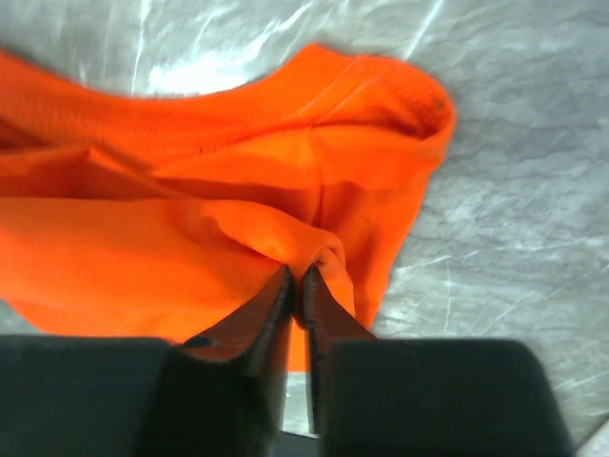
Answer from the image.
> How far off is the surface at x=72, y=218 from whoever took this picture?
157 millimetres
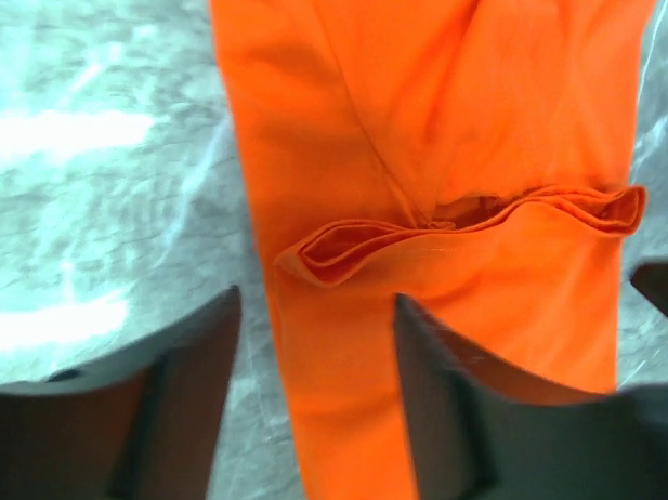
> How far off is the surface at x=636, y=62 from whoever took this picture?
243 millimetres
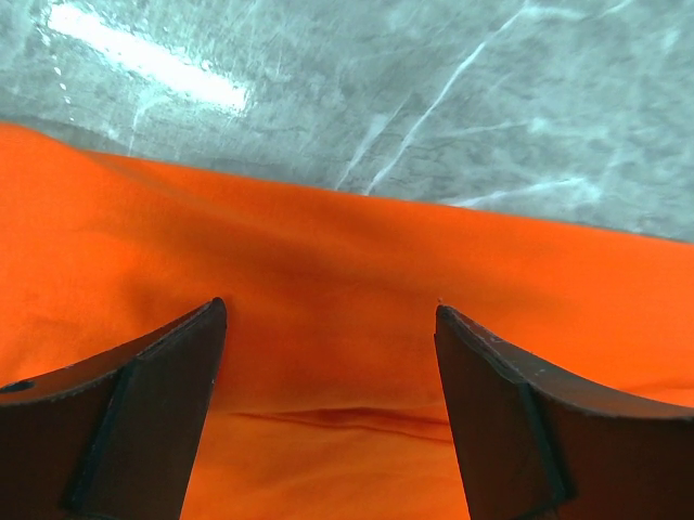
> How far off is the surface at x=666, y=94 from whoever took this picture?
194 millimetres
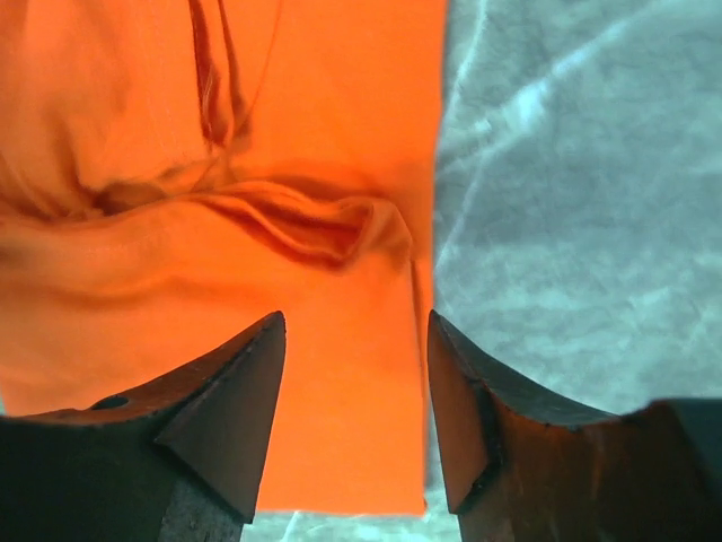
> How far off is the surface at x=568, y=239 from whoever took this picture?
186 millimetres
